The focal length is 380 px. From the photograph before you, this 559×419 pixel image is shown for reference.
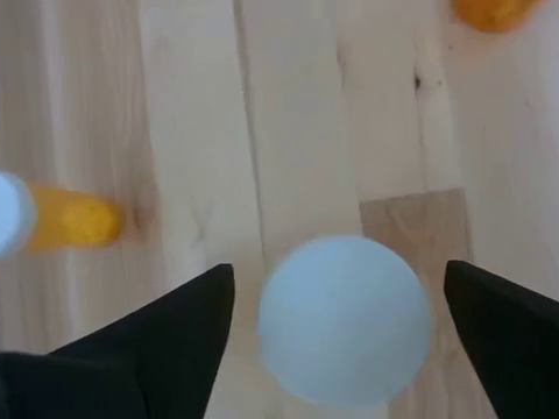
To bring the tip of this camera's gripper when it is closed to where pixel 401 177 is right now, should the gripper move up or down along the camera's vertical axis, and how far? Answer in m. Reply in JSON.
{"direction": "up", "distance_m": 0.034}

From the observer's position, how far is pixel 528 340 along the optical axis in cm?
6.8

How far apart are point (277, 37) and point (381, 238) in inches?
3.95

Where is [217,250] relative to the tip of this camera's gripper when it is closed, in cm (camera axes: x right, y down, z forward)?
(-4.4, -0.2, 5.6)

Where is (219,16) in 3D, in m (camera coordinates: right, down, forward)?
(-0.027, -0.087, 0.173)

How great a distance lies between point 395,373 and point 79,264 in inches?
5.50

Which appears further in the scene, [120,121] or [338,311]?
[120,121]

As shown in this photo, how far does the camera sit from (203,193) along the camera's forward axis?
167 millimetres

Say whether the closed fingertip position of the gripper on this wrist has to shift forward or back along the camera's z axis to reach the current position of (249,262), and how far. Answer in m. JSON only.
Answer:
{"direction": "forward", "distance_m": 0.054}

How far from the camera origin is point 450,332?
154mm

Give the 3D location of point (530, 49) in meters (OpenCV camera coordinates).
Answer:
(0.112, -0.072, 0.161)

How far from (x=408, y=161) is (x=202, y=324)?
116 mm

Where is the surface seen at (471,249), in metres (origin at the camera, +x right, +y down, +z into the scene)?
(0.082, 0.017, 0.156)

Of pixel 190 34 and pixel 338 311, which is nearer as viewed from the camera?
pixel 338 311

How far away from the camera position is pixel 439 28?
0.165 meters

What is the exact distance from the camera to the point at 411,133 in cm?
16.2

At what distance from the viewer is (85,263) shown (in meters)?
0.168

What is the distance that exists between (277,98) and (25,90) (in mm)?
115

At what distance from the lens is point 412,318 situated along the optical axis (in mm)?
92

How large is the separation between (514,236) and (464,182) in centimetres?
3.2

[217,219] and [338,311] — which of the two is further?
[217,219]

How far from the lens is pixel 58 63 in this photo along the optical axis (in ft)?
0.580

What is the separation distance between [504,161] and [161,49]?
16.0cm

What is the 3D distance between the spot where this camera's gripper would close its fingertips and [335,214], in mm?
56

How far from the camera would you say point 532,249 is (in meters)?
0.154
